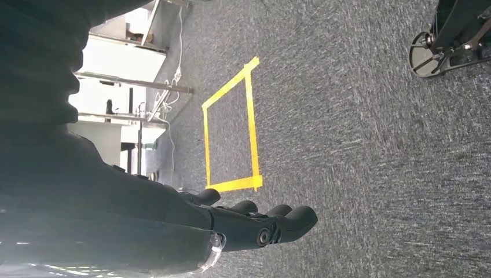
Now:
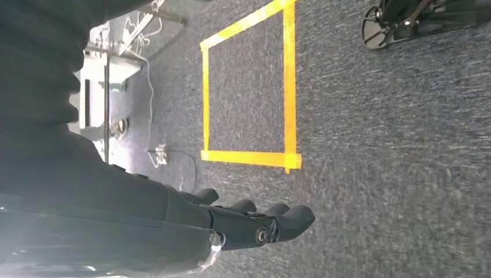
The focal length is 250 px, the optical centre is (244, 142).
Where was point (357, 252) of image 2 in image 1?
out of view
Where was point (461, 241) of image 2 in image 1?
out of view
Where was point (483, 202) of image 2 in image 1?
out of view
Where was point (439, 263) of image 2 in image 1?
out of view
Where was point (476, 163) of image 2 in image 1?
out of view
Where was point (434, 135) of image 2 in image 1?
out of view
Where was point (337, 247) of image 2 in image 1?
out of view
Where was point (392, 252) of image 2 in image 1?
out of view
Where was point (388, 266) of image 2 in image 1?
out of view
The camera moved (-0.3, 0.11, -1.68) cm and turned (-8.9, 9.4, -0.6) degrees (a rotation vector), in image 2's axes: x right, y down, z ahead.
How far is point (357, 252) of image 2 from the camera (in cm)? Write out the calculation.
Match in image 1: out of view, so can't triangulate
Depth ≈ 42.3 cm
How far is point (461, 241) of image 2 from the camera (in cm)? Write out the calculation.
Match in image 1: out of view, so can't triangulate
Depth ≈ 32.1 cm
